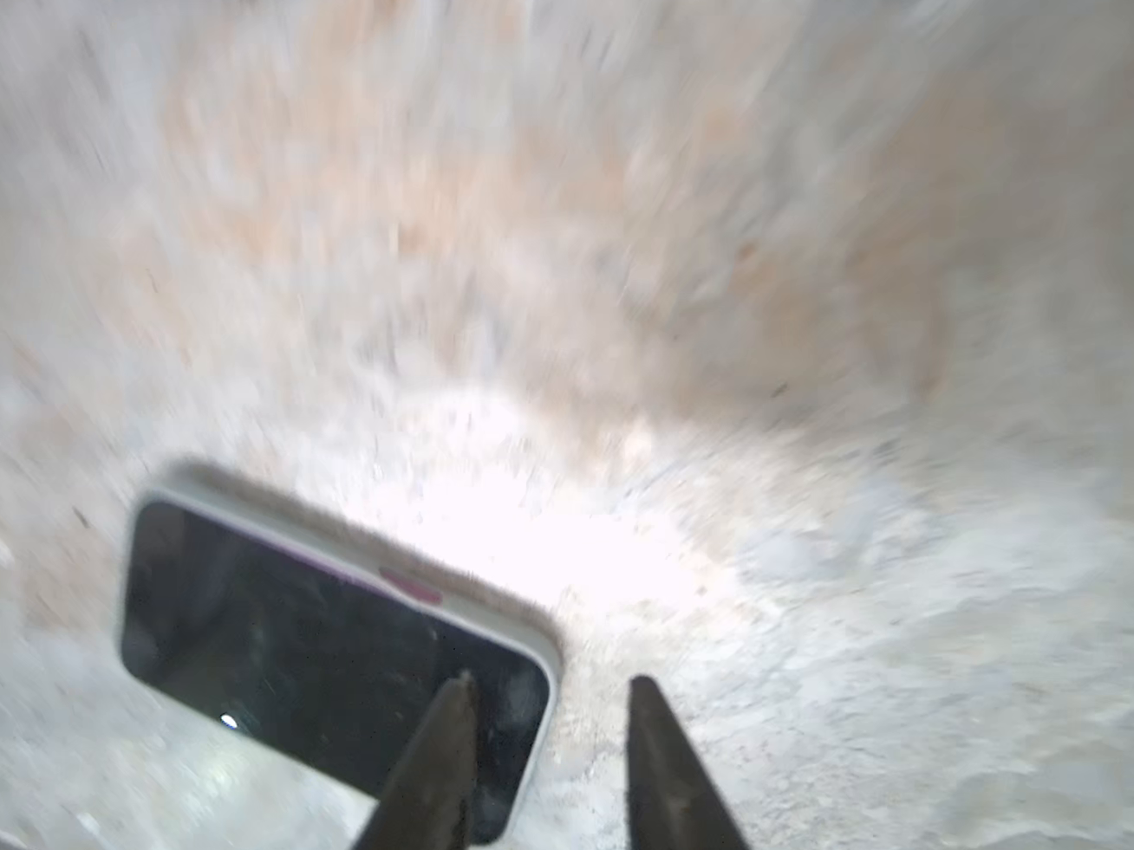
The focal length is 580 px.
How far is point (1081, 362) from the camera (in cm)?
13.6
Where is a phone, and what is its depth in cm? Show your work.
Position in the image: (310, 646)
Endpoints: (128, 561), (535, 751)
Span in the image = √((535 - 128)² + (751 - 561)²) = 449 px
Actual span ≈ 14.6 cm
Distance from the camera = focal length × actual span / span in the image = 580 × 14.6 / 449 = 18.9 cm
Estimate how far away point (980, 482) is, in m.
0.144
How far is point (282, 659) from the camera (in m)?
0.190
